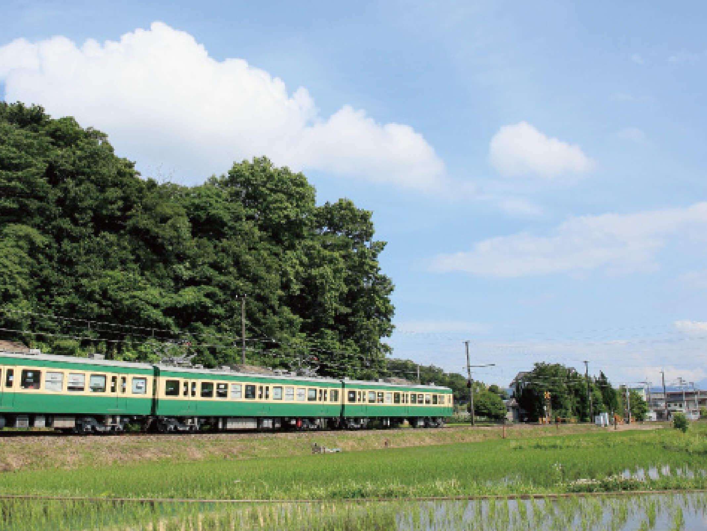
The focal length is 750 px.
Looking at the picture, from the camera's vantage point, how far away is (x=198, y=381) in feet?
89.6

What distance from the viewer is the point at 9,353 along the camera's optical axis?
20604 millimetres

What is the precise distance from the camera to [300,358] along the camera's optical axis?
43.7m

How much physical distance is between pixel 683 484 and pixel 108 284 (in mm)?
27114

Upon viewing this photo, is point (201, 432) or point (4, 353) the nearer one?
point (4, 353)

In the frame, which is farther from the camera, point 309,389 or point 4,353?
point 309,389

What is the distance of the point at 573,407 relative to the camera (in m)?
69.0

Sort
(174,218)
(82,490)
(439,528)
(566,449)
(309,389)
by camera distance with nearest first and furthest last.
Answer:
(439,528) → (82,490) → (566,449) → (309,389) → (174,218)

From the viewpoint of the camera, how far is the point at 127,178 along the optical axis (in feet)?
137

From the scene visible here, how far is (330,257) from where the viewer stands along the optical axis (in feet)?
158

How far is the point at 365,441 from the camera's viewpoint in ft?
104

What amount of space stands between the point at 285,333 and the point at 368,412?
27.5 ft

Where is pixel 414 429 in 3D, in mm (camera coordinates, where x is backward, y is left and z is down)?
(-37572, -2925, 8069)

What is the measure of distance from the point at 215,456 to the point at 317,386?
1056cm

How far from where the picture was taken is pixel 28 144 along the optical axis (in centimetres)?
3751

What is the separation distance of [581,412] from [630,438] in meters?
38.7

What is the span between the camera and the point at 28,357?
68.9 ft

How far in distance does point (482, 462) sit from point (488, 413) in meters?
57.4

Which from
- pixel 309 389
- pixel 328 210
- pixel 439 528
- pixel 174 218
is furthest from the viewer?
pixel 328 210

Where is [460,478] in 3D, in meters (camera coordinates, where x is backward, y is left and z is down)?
(-16.11, -2.20, 4.46)

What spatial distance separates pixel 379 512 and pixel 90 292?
1041 inches

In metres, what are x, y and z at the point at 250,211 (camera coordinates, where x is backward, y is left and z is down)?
(-48.23, 6.69, -3.47)
